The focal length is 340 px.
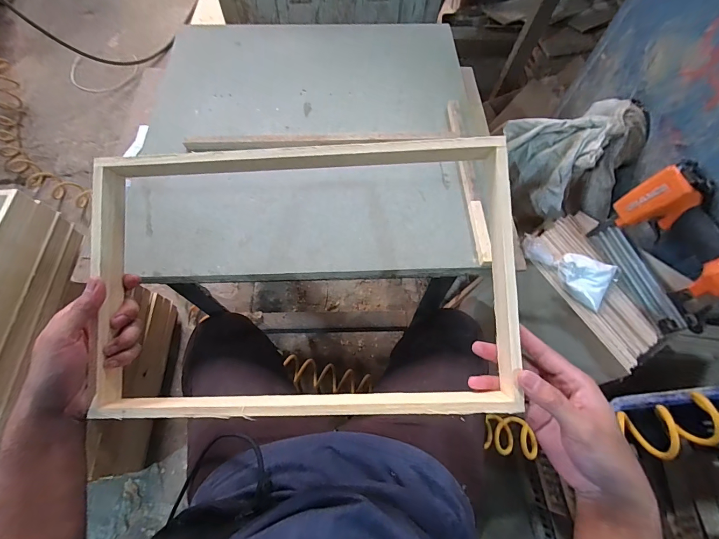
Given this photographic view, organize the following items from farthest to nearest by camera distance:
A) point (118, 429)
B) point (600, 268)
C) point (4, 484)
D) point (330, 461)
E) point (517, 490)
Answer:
point (517, 490) > point (118, 429) > point (600, 268) > point (330, 461) > point (4, 484)

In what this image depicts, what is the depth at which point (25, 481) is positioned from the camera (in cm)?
27.1

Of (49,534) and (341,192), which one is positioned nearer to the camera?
(49,534)

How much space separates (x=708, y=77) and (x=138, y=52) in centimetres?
182.9

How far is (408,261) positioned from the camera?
512mm

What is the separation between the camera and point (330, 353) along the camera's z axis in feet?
3.105

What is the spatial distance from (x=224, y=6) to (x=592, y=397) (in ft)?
4.990

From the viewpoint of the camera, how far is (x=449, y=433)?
474mm

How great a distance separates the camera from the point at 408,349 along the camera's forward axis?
2.070 ft

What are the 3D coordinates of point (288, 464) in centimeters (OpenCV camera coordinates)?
(-8.6, 23.8, 41.4)

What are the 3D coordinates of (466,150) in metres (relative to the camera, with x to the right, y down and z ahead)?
(0.100, -0.111, 0.316)

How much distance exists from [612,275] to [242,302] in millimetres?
802

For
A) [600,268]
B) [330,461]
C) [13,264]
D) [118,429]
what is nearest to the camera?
[330,461]

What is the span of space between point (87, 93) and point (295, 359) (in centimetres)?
124.0

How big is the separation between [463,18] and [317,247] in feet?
4.398

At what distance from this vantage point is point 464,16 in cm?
133.6

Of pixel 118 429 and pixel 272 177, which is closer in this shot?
pixel 272 177

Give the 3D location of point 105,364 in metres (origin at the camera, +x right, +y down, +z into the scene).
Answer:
(-0.238, 0.089, 0.317)

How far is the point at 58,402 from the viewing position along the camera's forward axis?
0.288 m

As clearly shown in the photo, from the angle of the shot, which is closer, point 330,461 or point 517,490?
point 330,461

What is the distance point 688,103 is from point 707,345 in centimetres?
62.6

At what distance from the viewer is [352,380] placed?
33.70 inches

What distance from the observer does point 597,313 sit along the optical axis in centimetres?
57.4
